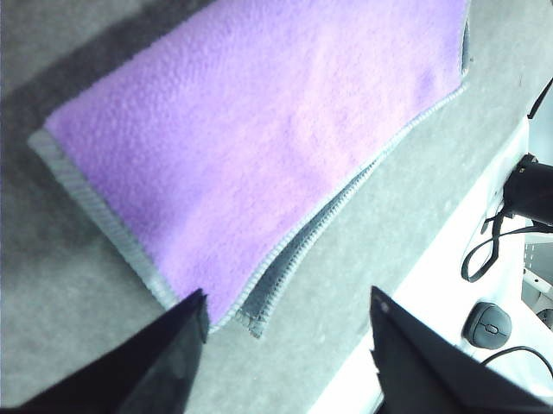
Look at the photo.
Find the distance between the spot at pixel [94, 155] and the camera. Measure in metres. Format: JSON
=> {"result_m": 0.107}
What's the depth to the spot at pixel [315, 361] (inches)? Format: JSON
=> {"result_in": 10.8}
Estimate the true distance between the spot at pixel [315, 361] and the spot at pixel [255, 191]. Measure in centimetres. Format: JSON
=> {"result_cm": 16.0}
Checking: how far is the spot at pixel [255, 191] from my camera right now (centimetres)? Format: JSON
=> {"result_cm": 16.9}
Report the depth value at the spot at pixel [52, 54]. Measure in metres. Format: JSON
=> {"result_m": 0.111}
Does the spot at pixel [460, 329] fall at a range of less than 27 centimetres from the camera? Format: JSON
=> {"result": false}
